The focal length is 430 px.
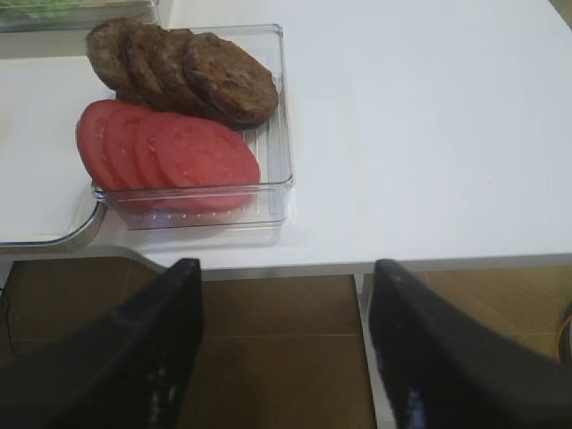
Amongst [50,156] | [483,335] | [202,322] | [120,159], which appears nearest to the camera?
[483,335]

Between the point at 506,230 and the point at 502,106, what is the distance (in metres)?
0.14

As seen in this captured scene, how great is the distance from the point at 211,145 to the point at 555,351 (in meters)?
1.12

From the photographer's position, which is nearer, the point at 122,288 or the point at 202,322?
the point at 202,322

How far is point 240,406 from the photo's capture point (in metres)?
1.04

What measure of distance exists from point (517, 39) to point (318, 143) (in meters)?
0.26

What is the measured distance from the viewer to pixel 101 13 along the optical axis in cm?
44.2

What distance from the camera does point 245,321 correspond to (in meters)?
1.17

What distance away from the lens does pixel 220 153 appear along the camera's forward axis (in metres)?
0.33

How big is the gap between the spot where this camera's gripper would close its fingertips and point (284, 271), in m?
0.19

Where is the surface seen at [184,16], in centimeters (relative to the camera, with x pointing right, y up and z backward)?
(-11.8, 20.9, -49.9)

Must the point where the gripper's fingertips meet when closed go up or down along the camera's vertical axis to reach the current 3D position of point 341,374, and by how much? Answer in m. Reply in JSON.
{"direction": "down", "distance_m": 0.401}

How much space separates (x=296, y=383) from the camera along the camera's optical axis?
3.504 ft

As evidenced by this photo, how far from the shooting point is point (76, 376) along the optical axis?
61mm

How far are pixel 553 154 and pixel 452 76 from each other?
12.0 cm

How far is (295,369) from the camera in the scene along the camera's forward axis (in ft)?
3.57

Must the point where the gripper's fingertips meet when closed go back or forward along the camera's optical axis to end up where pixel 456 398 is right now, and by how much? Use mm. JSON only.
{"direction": "back", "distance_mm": 56}

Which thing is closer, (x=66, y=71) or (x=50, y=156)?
(x=50, y=156)

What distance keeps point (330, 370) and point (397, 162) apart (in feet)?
2.80

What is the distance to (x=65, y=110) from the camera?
0.40 m

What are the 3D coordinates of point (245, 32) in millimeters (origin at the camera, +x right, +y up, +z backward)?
(-39, 153, -398)

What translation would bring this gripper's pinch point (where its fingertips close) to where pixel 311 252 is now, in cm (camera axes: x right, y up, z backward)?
(1.7, -1.2, -19.0)

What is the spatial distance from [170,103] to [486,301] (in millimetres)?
1092

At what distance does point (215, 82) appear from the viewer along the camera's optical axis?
0.34 metres

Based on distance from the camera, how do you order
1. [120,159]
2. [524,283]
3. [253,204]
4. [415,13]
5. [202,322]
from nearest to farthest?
[202,322]
[120,159]
[253,204]
[415,13]
[524,283]

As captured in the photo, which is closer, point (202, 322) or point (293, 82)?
point (202, 322)

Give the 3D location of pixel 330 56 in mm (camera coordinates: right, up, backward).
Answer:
(43, 148, -449)
